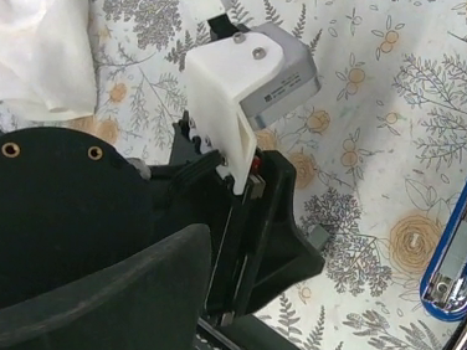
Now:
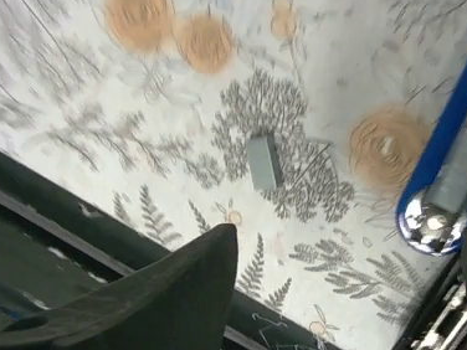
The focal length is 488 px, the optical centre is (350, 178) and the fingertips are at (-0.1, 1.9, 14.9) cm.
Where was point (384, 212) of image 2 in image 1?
[412, 289]
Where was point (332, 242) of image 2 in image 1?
[374, 312]
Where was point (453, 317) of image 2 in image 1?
out of view
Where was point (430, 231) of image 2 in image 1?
[437, 293]
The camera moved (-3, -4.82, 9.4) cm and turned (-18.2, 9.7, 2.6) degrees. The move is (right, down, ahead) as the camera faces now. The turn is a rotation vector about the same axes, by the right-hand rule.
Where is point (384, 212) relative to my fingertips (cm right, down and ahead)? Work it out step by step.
In image 1: (412, 289)
Lens distortion: small
With the camera's turn undone = (412, 289) rotated by (18.2, -9.7, -2.6) degrees = (329, 130)
Shift in y = 130 - 212 = -82 px
Pixels from centre = 130 - 178 = -48 px
Depth = (focal length · move down - pixels from centre · move ahead) / shift = (488 · (-4.82) - (-48) · 9.4) / (-82) = (-2352.16 - (-451.2)) / (-82) = -1900.96 / (-82) = 23.2 cm
Right of the camera = (x - centre x) · depth / focal length = (384 - 350) · 23.2 / 488 = 1.6 cm
Down from the camera = (y - centre y) · depth / focal length = (212 - 178) · 23.2 / 488 = 1.6 cm
Offset = (right, down, depth) - fingertips = (1.6, 1.6, 23.2) - (-0.1, 1.9, 14.9) = (1.7, -0.3, 8.3) cm
Between the fingers? no
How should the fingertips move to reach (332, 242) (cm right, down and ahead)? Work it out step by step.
In image 1: (374, 312)
Lens distortion: small
With the camera's turn undone = (374, 312) rotated by (18.2, -9.7, -2.6) degrees = (293, 154)
Shift in y = 154 - 242 = -88 px
Pixels from centre = 154 - 178 = -24 px
Depth = (focal length · move down - pixels from centre · move ahead) / shift = (488 · (-4.82) - (-24) · 9.4) / (-88) = (-2352.16 - (-225.6)) / (-88) = -2126.56 / (-88) = 24.2 cm
Right of the camera = (x - centre x) · depth / focal length = (332 - 350) · 24.2 / 488 = -0.9 cm
Down from the camera = (y - centre y) · depth / focal length = (242 - 178) · 24.2 / 488 = 3.2 cm
Offset = (right, down, depth) - fingertips = (-0.9, 3.2, 24.2) - (-0.1, 1.9, 14.9) = (-0.8, 1.3, 9.3) cm
Between the fingers? no
